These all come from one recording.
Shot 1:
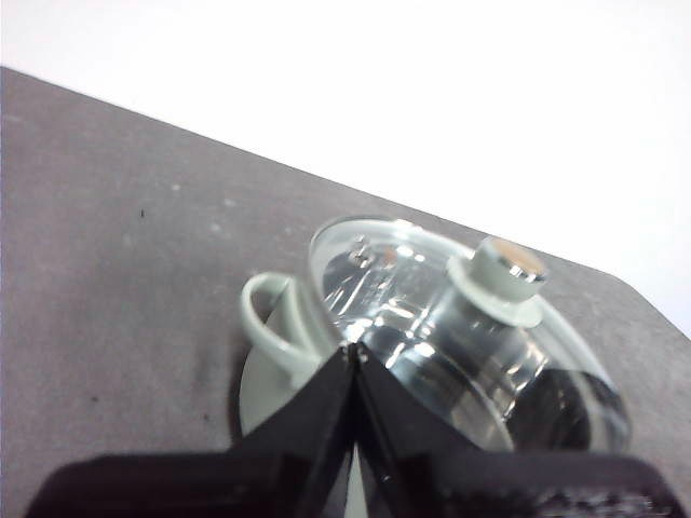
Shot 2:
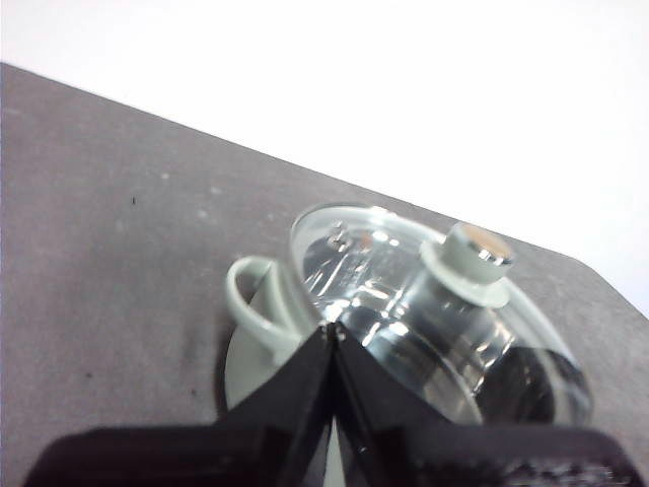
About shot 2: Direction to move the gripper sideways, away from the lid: left.
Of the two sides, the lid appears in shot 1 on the right.
